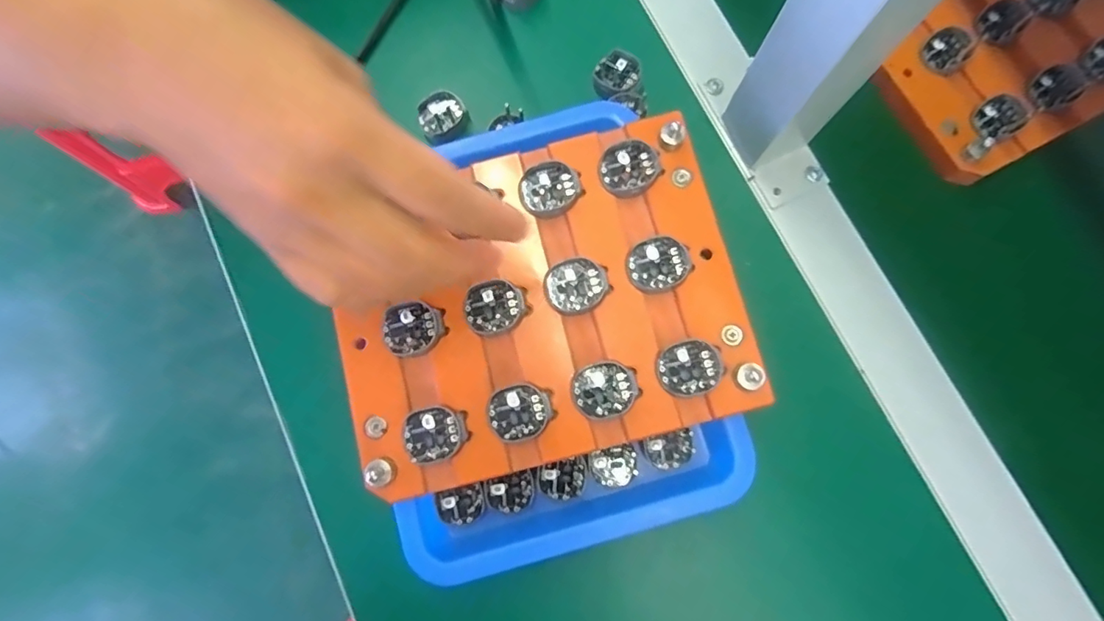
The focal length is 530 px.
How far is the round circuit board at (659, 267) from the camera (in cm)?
25.1
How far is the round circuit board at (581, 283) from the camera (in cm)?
25.1
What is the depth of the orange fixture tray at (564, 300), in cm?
25.2
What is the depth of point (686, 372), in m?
0.239
